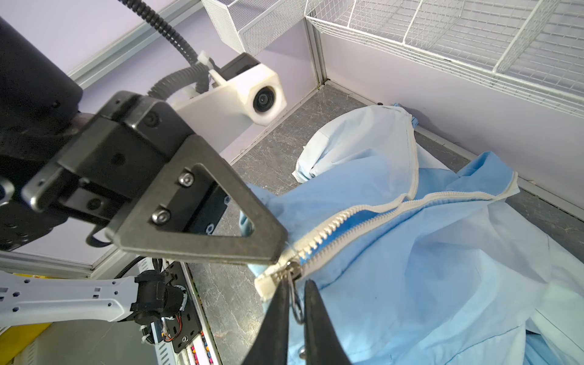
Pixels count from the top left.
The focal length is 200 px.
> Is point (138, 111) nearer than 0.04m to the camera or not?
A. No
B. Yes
A
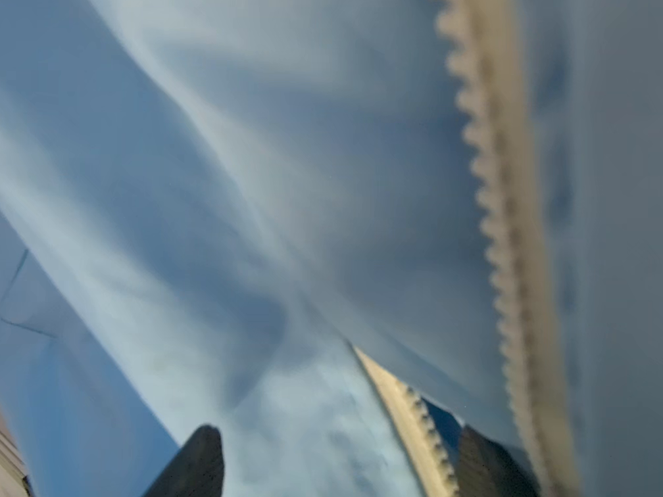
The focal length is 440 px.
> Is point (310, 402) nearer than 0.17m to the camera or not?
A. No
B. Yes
B
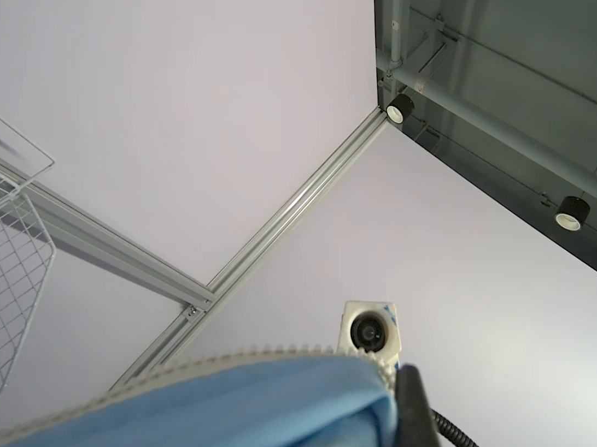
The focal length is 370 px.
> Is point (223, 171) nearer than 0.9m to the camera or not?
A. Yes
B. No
A
